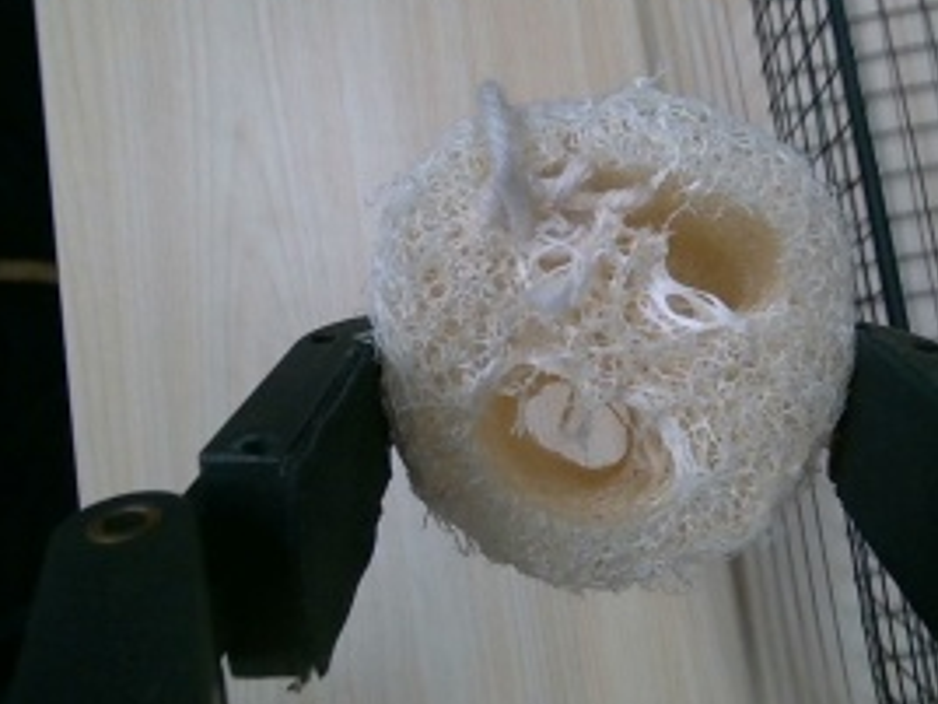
Do you know how wide the loofah is in metres?
Answer: About 0.048 m.
